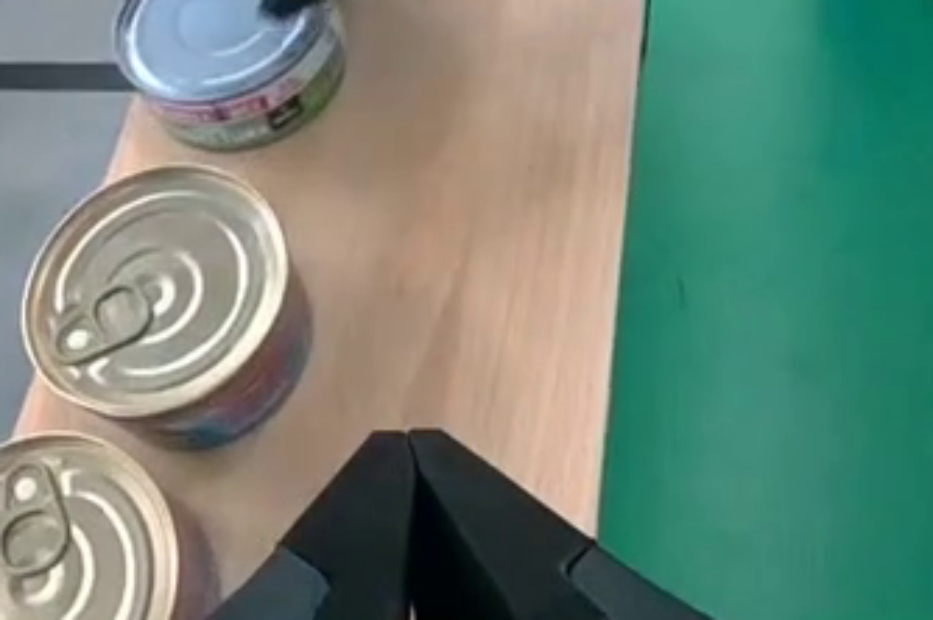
Input: To hide the silver-lidded tin located at (236, 74), which half of the photo should you cover, the right or left?
Output: left
Input: To make the centring error on the gold-lidded tin located at (163, 294) worse, should the camera be rotated right or left?
Output: right
